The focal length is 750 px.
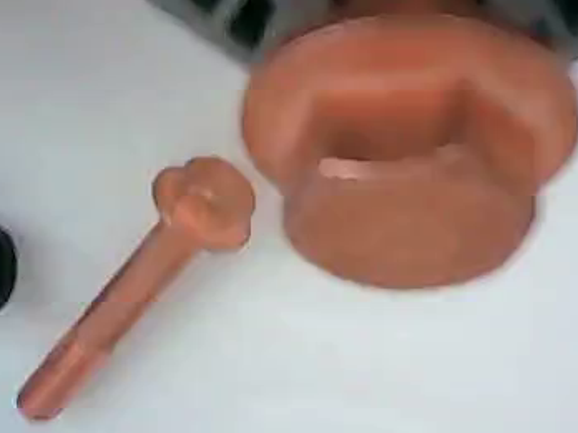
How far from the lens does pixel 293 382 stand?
24.9 centimetres

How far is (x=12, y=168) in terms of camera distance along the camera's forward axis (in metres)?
0.228

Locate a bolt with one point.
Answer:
(409, 150)

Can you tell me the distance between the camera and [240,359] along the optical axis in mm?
246

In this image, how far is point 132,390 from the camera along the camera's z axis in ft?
0.790

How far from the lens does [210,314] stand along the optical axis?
243 mm

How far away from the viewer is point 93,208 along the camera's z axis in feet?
0.767
